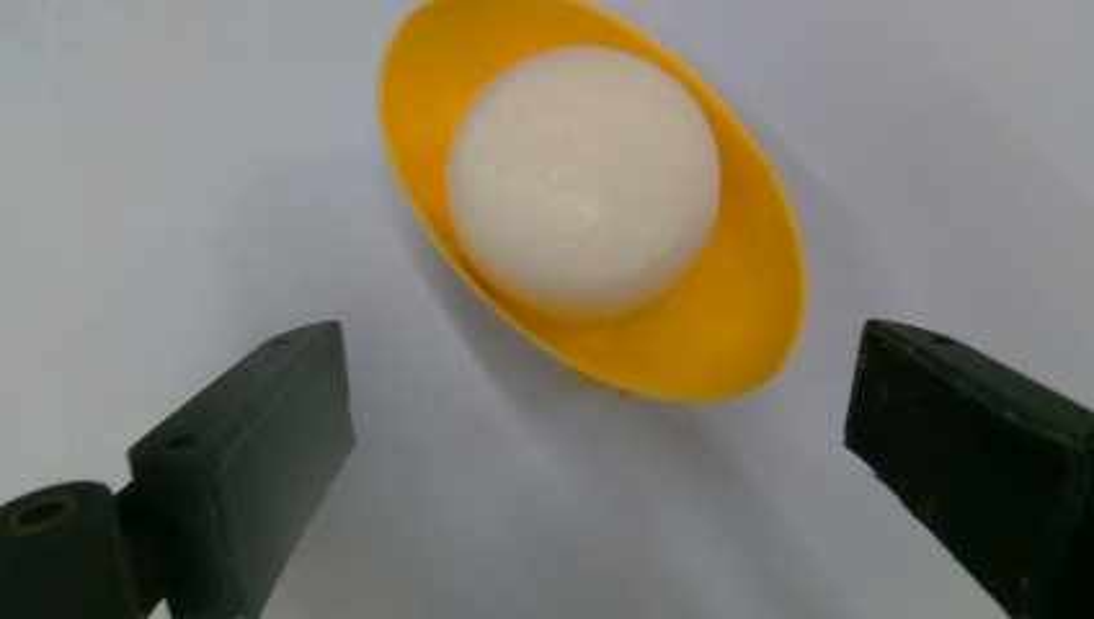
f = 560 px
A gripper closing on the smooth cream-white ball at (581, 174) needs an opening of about 0.067 m.
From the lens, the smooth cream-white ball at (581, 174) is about 0.133 m away.
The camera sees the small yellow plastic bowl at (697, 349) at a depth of 0.146 m.
